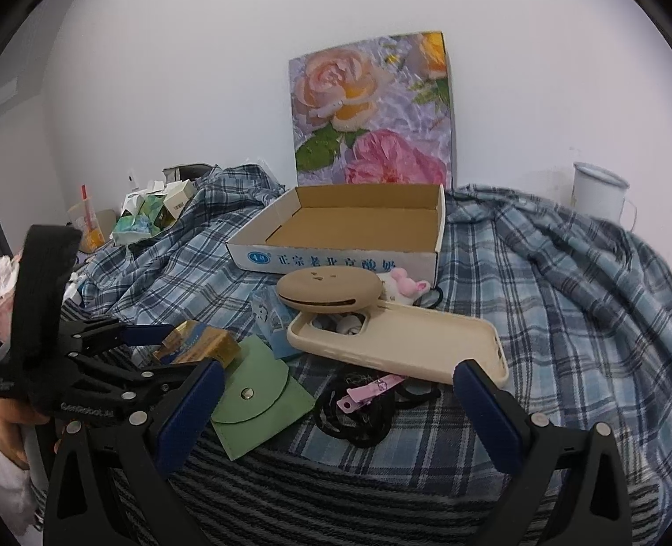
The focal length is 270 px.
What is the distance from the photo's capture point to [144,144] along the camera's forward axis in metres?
0.706

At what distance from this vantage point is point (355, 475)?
117mm

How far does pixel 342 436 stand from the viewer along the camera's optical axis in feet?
0.430

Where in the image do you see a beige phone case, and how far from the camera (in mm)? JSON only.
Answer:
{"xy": [405, 340], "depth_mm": 172}

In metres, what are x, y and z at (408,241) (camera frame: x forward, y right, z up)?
(0.311, 0.086, 0.037)

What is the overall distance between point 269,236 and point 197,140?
1.592ft

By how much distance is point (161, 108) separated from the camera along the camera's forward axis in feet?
1.953

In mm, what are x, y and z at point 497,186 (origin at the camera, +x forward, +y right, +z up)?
(418, 297, 161)

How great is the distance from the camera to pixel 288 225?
404mm

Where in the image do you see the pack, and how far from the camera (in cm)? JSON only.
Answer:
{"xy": [206, 345], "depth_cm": 18.1}

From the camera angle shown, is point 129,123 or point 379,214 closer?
point 379,214

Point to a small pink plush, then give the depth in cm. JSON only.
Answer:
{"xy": [405, 287], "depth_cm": 21.5}

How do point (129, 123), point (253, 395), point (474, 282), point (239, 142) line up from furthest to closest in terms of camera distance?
point (129, 123)
point (239, 142)
point (474, 282)
point (253, 395)

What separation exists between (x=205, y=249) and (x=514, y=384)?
431 mm

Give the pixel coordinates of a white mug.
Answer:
(599, 195)

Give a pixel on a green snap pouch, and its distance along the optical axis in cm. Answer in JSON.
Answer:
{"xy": [254, 398], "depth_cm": 16.4}

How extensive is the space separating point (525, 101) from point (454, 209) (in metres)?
0.257

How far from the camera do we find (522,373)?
14.7 centimetres

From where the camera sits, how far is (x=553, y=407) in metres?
0.119

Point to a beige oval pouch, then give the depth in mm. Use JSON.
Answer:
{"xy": [330, 287], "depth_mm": 193}

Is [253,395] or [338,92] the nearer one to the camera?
[253,395]

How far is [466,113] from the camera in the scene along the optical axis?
36.9 centimetres

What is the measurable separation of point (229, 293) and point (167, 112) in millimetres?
710
